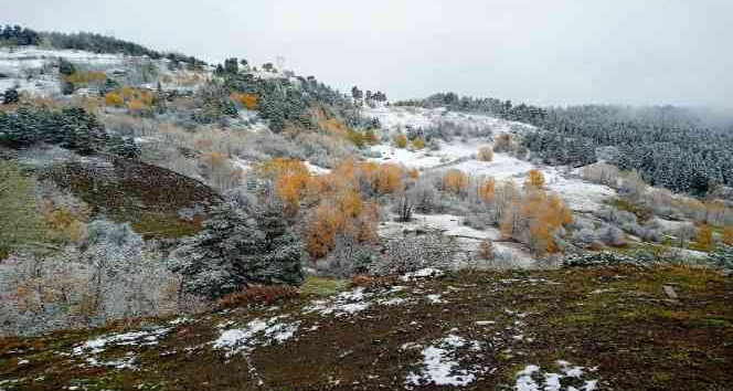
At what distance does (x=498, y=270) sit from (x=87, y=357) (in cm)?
1701

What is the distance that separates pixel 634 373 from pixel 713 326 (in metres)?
3.49

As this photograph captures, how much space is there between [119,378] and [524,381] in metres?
11.6

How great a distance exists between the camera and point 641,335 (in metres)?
10.7

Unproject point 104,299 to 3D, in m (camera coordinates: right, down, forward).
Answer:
(-17.44, 6.94, 27.64)

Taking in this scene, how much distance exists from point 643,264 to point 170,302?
96.8 ft

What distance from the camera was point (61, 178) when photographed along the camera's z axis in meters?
58.3

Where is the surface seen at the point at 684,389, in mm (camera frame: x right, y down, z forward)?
(6286, 3824, 8203)

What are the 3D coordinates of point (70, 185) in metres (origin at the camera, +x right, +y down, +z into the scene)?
(-40.85, -1.45, 57.28)

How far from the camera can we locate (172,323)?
58.4ft

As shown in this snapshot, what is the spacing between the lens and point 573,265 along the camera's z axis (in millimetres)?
19812

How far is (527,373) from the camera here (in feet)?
31.5

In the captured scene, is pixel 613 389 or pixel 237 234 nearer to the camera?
pixel 613 389

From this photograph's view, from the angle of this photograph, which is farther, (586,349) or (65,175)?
(65,175)

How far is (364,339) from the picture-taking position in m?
13.0

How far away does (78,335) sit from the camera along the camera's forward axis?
17.3 metres

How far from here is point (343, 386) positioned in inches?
408

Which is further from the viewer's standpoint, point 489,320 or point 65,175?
point 65,175

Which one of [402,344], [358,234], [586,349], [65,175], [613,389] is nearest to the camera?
[613,389]

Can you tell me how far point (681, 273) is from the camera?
15.7m

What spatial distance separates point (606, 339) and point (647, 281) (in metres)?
6.01

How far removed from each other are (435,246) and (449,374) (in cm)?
6185

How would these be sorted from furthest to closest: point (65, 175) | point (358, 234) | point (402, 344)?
point (358, 234), point (65, 175), point (402, 344)
